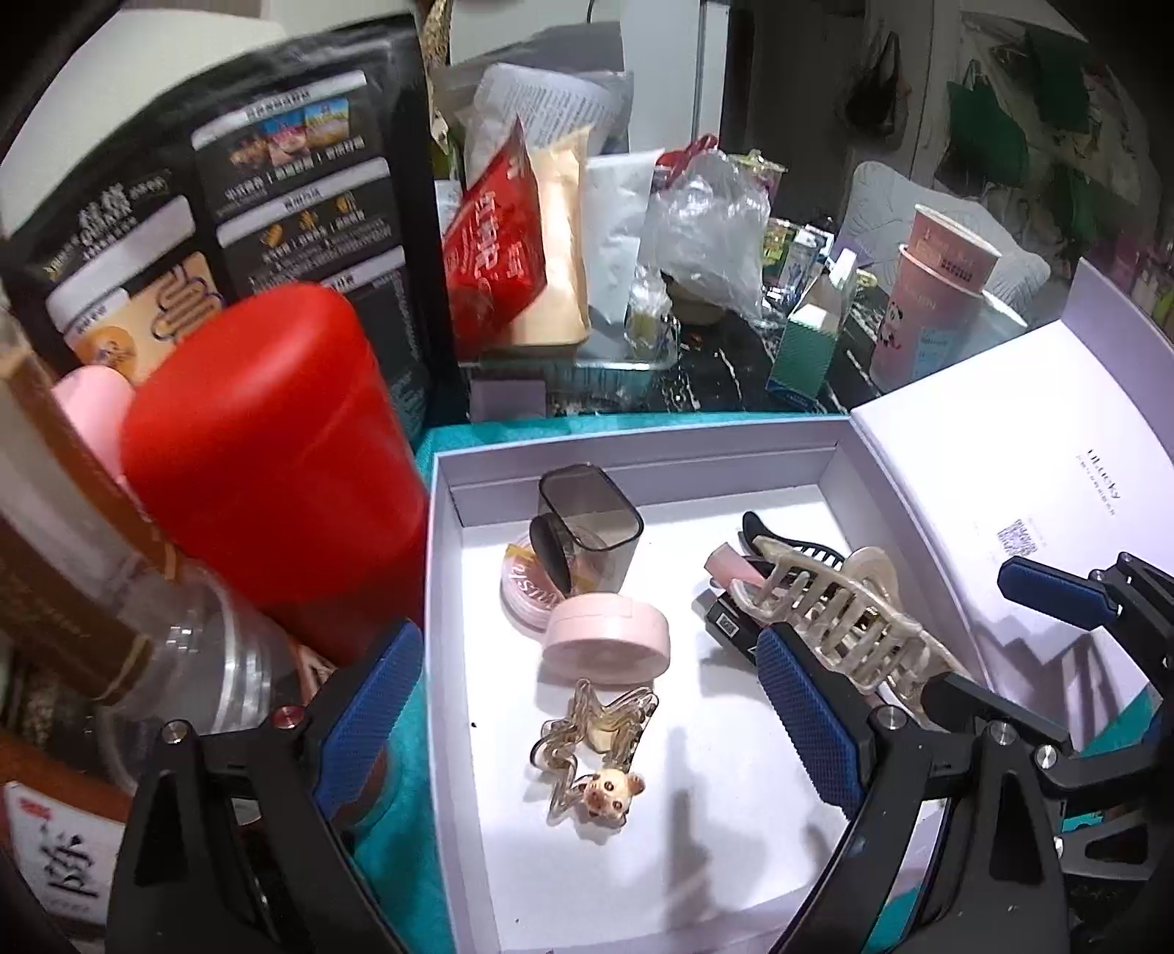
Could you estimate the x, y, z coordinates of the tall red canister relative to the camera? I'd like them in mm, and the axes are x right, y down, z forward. [-84, -12, 97]
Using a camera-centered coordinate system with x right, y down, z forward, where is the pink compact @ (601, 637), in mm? [6, 50, 155]
